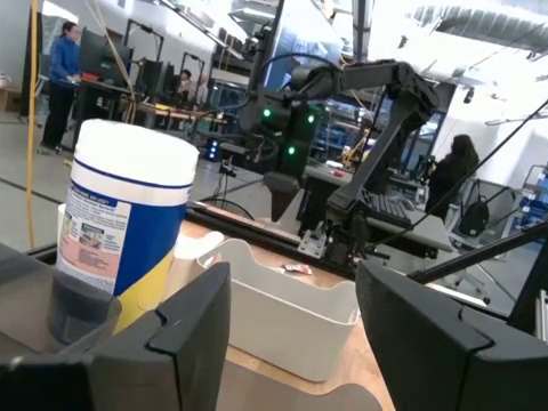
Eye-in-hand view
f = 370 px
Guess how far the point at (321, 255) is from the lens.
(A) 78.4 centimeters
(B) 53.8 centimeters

(A)

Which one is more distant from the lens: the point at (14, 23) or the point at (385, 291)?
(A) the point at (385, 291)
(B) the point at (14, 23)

(B)

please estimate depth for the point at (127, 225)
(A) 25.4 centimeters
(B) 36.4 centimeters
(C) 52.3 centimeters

(A)

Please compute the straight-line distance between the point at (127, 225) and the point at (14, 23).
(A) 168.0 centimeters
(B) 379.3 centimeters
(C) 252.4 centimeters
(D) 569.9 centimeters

(D)

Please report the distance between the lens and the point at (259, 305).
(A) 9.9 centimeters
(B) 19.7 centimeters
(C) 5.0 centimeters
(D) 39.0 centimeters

(D)

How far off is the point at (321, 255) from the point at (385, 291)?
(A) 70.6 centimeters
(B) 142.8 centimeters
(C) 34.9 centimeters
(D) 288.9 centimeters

(A)

